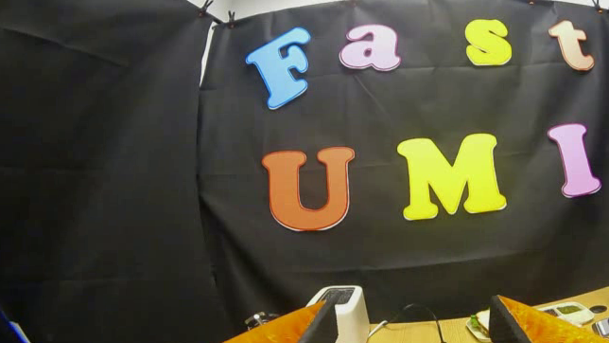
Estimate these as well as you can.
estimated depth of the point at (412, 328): 71 cm
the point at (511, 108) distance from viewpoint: 83 cm
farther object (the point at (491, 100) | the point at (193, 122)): the point at (193, 122)
